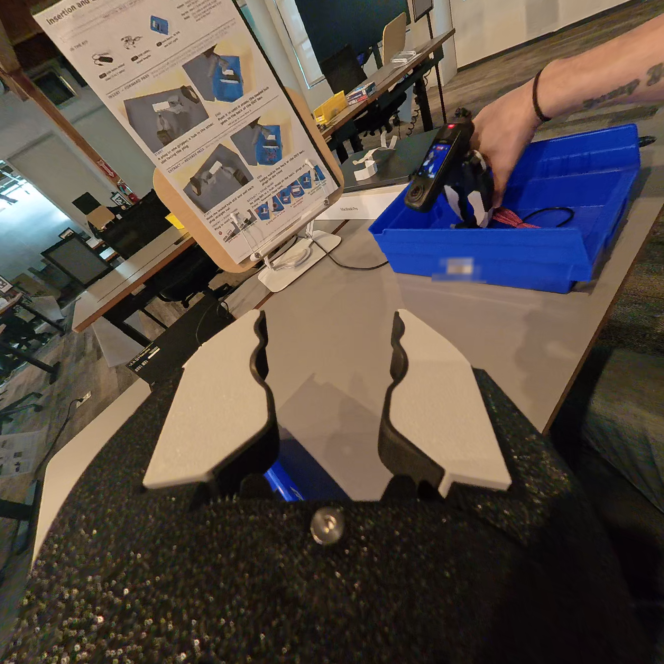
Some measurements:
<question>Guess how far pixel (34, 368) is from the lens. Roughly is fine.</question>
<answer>411 centimeters</answer>
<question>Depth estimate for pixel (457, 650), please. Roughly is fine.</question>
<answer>4 centimeters</answer>
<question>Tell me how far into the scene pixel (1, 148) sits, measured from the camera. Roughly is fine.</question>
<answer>454 centimeters</answer>
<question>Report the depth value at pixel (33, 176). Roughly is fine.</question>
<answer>488 centimeters</answer>
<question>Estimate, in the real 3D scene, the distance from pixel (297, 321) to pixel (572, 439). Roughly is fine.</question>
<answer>50 centimeters</answer>
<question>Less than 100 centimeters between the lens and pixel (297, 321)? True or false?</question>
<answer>true</answer>
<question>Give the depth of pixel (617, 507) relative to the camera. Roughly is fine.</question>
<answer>38 centimeters</answer>
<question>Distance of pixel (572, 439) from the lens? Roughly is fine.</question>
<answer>43 centimeters</answer>
